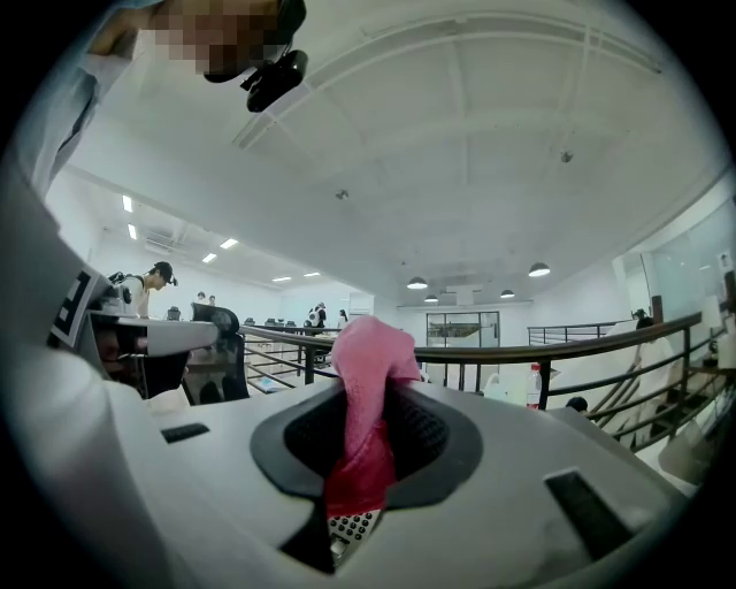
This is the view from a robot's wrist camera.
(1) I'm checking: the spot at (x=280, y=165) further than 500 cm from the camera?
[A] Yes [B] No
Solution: [B]
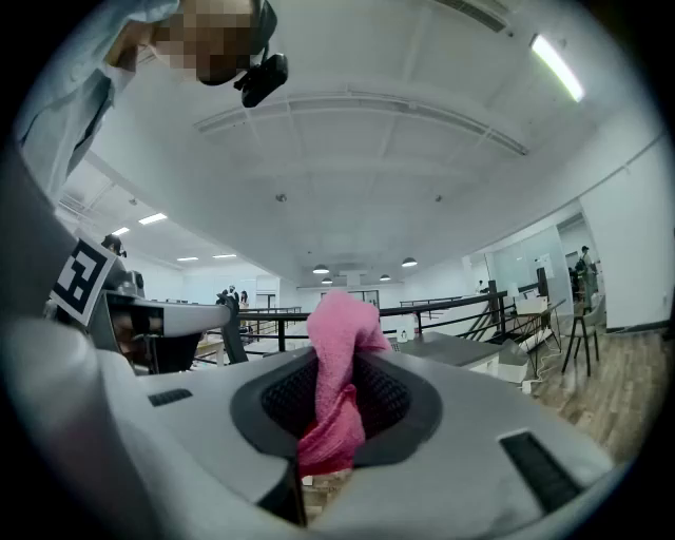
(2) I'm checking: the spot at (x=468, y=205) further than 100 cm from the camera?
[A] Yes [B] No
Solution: [A]
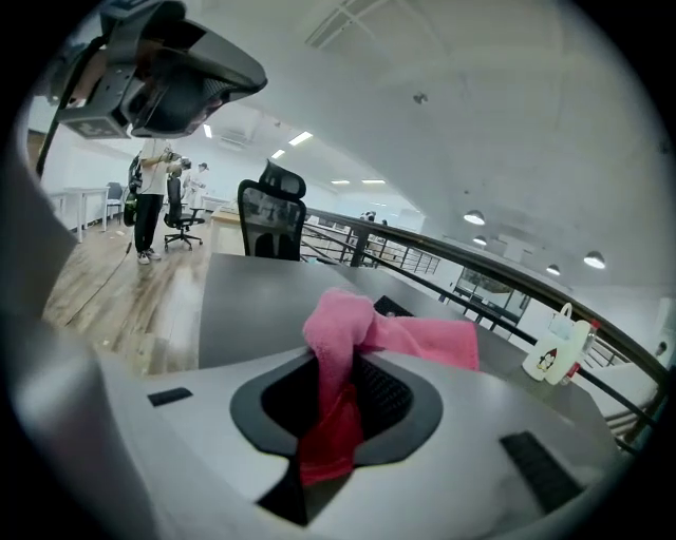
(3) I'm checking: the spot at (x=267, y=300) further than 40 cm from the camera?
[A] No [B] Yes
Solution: [A]
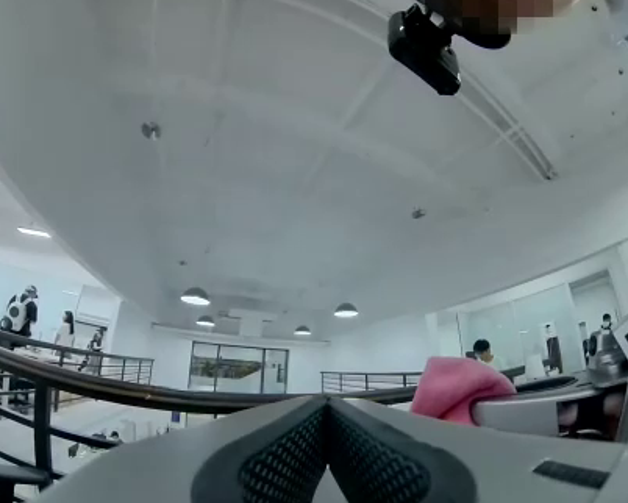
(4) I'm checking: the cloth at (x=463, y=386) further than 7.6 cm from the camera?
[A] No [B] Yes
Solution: [B]
